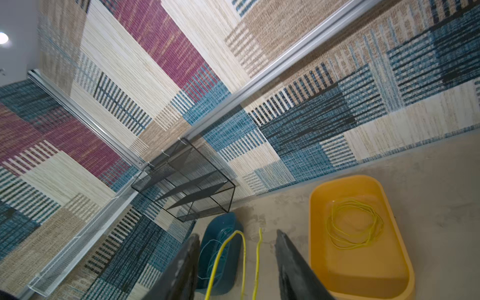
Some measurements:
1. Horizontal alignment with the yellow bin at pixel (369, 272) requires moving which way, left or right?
Right
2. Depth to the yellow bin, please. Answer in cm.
About 33.5 cm
